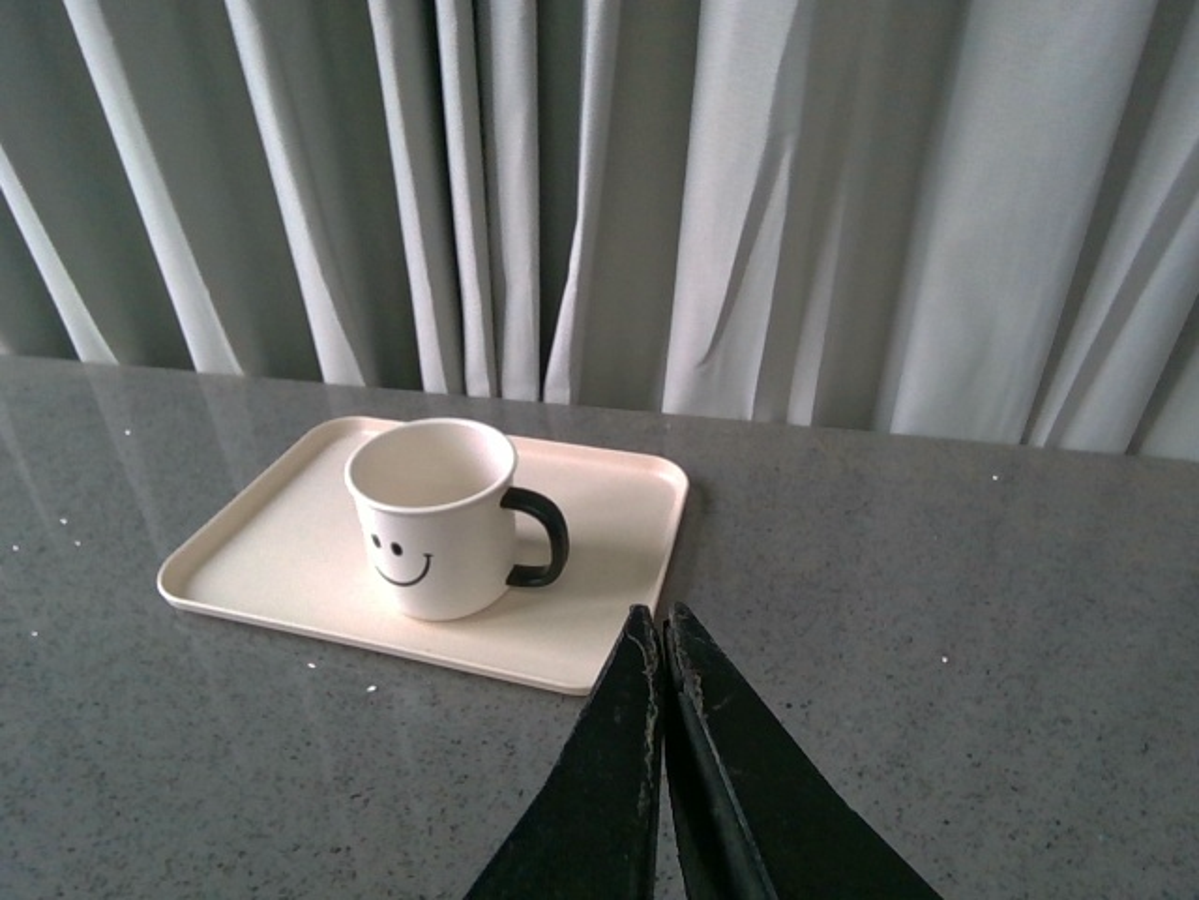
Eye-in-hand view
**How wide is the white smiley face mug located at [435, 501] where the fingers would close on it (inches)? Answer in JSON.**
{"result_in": 3.5}

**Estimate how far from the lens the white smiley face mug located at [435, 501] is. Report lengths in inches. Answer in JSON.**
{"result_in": 18.6}

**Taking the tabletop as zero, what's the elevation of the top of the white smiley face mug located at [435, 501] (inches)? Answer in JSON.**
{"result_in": 3.5}

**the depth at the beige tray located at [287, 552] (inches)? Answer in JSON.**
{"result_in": 19.2}

